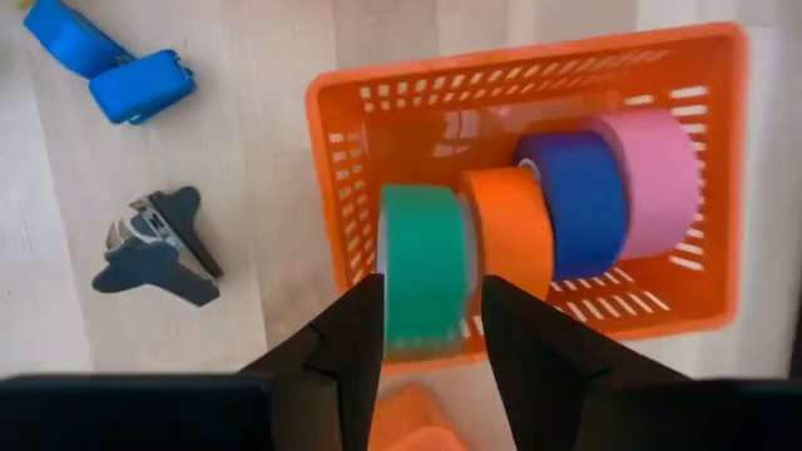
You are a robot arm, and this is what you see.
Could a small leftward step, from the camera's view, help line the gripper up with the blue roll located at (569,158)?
No.

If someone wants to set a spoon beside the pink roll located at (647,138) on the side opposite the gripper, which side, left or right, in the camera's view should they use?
Right.

